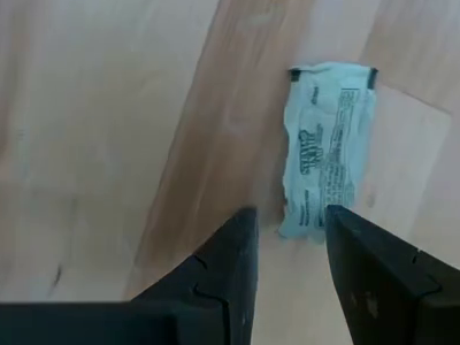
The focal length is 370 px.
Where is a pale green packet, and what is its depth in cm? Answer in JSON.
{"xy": [328, 113], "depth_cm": 11.2}
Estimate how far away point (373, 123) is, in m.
0.12
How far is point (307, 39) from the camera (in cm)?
10.5
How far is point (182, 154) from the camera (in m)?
0.10
